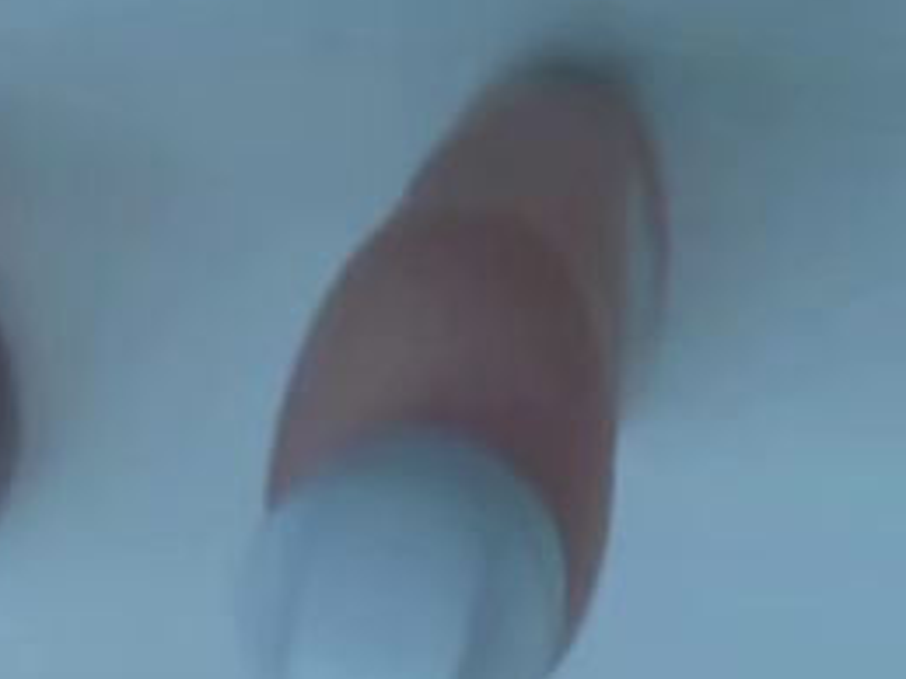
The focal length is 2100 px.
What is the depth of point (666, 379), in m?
0.28
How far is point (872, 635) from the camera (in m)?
0.28
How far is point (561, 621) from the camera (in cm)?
17.2
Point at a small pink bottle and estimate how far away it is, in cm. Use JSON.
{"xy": [432, 544], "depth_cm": 16.2}
